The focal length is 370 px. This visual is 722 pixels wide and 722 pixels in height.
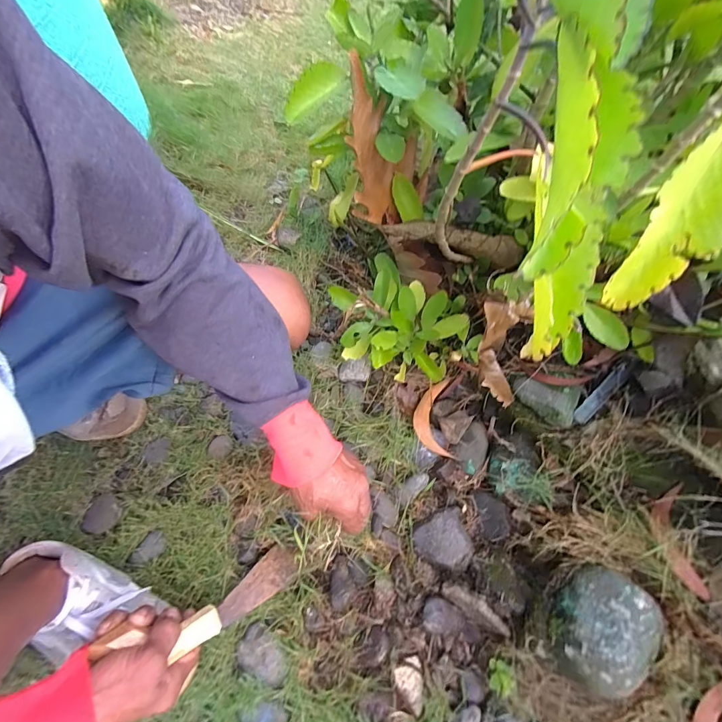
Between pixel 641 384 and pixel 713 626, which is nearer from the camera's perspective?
pixel 713 626

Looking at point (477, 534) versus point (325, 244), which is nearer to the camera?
point (477, 534)

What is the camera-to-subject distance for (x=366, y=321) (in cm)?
51.6

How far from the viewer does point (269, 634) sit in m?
0.44

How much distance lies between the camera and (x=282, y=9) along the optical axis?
1.39 metres

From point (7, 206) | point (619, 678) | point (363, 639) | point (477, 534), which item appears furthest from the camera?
point (477, 534)

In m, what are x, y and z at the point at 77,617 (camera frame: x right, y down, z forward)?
(-0.293, 0.266, 0.372)

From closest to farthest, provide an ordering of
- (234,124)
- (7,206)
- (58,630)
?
1. (7,206)
2. (58,630)
3. (234,124)

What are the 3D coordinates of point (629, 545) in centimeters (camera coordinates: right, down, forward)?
(28.8, 19.9, 40.1)

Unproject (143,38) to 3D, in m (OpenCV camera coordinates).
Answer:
(-0.684, -1.011, 1.184)

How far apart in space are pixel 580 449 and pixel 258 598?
1.462ft

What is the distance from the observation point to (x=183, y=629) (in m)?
0.37

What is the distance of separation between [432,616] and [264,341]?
384mm

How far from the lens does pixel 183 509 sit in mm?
506

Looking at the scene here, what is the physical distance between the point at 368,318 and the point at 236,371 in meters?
0.22

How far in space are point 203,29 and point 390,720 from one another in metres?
1.86

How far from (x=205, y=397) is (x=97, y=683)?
36.0 centimetres

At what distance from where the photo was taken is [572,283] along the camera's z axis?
0.24 metres

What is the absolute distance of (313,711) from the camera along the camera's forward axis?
40.5 centimetres

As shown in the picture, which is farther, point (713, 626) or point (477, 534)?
point (477, 534)

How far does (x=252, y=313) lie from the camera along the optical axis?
0.36 m

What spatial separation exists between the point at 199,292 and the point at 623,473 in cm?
52.2

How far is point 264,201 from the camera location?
0.85 metres
